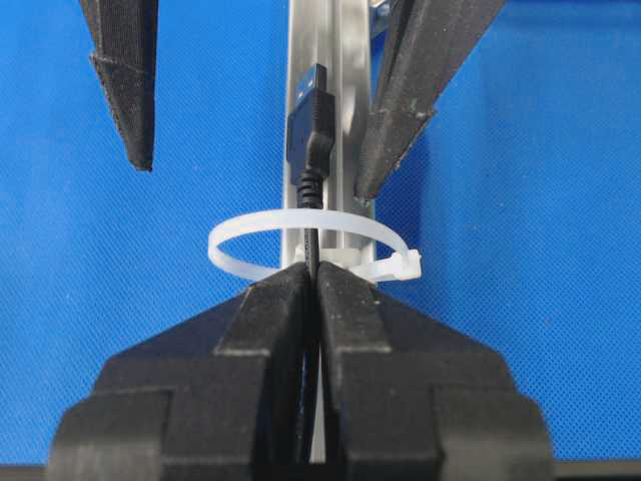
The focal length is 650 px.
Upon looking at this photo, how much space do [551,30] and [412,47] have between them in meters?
0.187

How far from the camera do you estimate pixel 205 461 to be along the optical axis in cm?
6.6

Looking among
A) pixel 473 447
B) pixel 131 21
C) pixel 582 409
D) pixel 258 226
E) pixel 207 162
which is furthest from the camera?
pixel 207 162

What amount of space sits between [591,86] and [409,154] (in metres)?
0.082

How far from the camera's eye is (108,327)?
8.70 inches

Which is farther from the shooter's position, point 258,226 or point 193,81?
point 193,81

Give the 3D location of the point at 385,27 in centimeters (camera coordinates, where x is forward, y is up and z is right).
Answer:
(25.9, 8.9, 2.7)

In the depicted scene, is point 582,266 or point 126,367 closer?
point 126,367

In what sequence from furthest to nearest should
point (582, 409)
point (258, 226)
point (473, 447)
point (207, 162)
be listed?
1. point (207, 162)
2. point (582, 409)
3. point (258, 226)
4. point (473, 447)

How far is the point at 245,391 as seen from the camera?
7.5 centimetres

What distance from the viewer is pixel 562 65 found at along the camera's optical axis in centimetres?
26.6

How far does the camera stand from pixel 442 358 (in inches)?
3.24

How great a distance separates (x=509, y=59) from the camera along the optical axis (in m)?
0.268

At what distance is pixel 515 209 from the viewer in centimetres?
23.8

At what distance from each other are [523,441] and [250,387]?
1.20 inches

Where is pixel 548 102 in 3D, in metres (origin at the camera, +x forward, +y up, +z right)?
(0.259, 0.058, 0.092)

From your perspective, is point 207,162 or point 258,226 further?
point 207,162

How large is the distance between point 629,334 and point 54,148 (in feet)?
0.721

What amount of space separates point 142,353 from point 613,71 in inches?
9.69

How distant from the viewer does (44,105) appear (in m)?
0.261

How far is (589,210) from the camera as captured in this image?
0.238m

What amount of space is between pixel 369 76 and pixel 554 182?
0.080 m

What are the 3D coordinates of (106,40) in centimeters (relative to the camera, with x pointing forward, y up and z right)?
(11.8, 3.8, -3.8)
